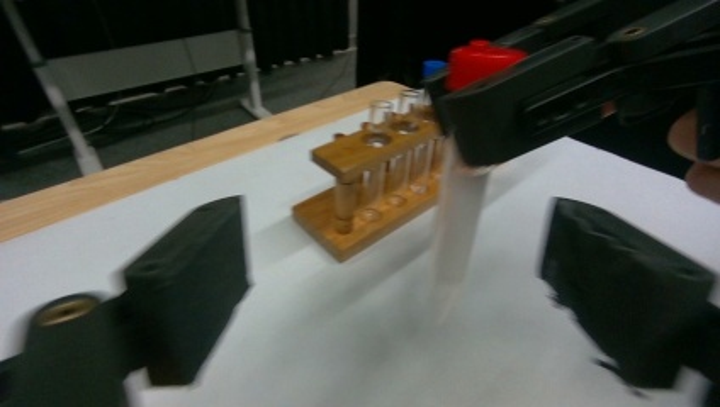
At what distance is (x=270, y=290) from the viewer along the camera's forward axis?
26.4cm

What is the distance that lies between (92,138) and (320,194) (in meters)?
1.746

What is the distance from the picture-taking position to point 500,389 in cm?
21.4

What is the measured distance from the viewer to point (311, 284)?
26.9 cm

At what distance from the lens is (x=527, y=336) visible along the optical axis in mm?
241

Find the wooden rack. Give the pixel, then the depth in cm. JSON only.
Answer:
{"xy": [374, 189], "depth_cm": 29.5}

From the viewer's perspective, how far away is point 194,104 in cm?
192.2

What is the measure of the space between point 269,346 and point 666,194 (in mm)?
404

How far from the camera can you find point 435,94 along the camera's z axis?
0.404 feet

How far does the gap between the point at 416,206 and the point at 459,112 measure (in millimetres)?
228

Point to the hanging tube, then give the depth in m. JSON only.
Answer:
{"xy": [454, 229], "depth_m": 0.143}

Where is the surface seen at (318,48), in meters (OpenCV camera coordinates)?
(-0.277, -1.040, 2.446)

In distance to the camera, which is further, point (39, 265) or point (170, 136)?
point (170, 136)

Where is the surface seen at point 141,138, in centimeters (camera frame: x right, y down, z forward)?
(-97.4, -29.7, 163.7)

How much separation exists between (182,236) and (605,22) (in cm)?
14.9

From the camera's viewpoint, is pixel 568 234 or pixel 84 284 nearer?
pixel 568 234

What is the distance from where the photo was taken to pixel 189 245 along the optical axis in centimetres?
7.6

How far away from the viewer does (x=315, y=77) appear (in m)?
2.267

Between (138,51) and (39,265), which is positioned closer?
(39,265)
